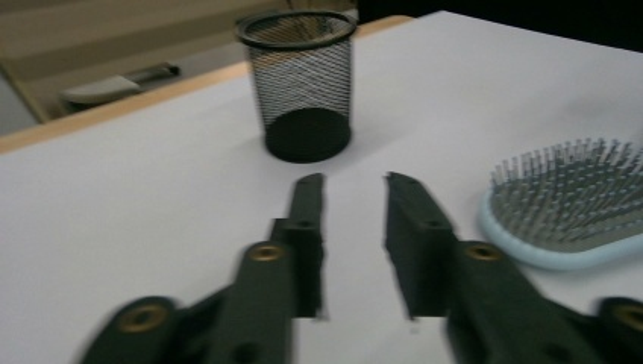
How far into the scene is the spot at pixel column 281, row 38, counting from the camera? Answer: 274 millimetres
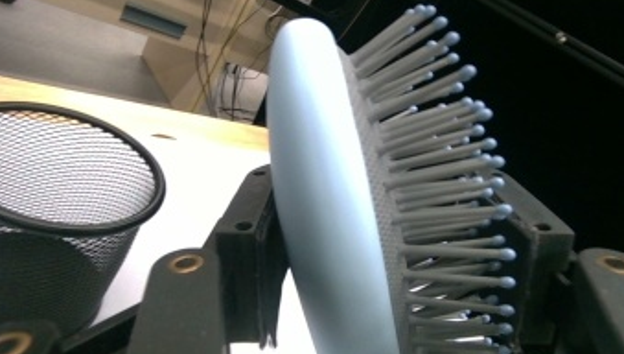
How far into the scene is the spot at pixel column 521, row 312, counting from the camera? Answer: 77 millimetres
